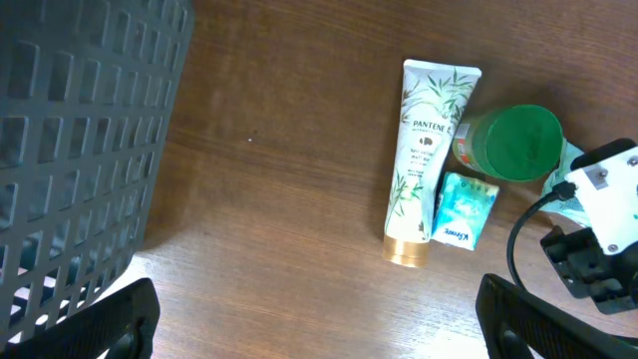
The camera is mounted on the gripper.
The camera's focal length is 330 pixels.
### so where's the tube relative to the camera? x, y, z please, in cm, axes x forward, y left, z up.
(32.6, -12.1, 9.7)

### Give the 3D coordinates of the green-lidded jar relative to the camera origin, in cm, with the axis convention x forward, y left, z up.
(27.4, -16.1, 3.4)

